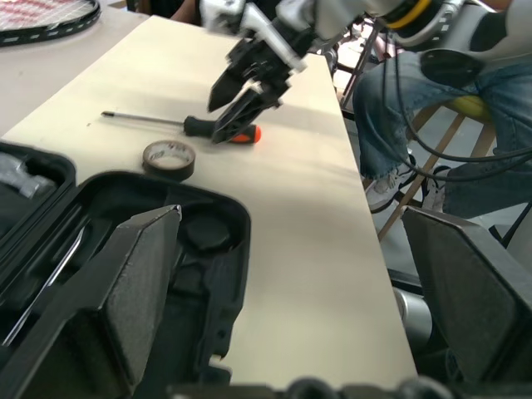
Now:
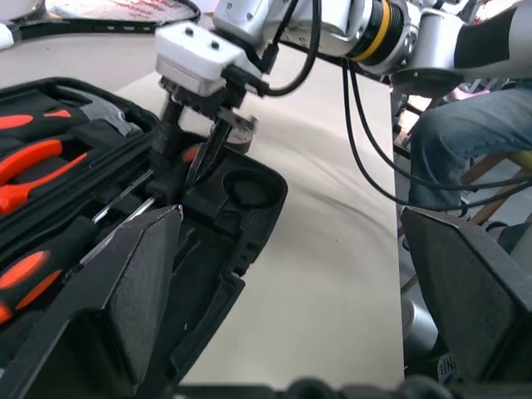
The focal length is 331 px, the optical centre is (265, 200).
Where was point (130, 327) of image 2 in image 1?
on the gripper
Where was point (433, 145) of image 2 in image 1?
[376, 107]
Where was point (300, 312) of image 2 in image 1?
[300, 374]
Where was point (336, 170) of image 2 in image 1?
[296, 173]
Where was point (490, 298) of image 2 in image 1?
on the gripper
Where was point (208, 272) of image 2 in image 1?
[180, 361]
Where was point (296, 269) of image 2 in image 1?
[282, 316]
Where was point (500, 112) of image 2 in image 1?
hidden
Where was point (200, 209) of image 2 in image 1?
hidden
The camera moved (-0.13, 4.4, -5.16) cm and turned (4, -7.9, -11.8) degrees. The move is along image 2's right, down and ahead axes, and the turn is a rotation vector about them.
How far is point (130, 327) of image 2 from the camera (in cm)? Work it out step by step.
In image 1: it moves with the camera, so can't triangulate
Depth ~ 6.6 cm
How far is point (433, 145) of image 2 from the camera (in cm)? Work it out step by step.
In image 1: (376, 107)
Lens distortion: small
With the camera's turn undone = (376, 107) rotated by (-4, 7.9, 11.8) degrees = (443, 157)
Parallax in y = 157 - 145 = 12 px
Pixels from centre = 157 - 200 = -43 px
Depth = (focal length * move down - pixels from centre * move ahead) / parallax = (331 * 4.4 - (-43) * (-5.16)) / 12 = (1456.4 - 221.88) / 12 = 1234.52 / 12 = 102.9 cm
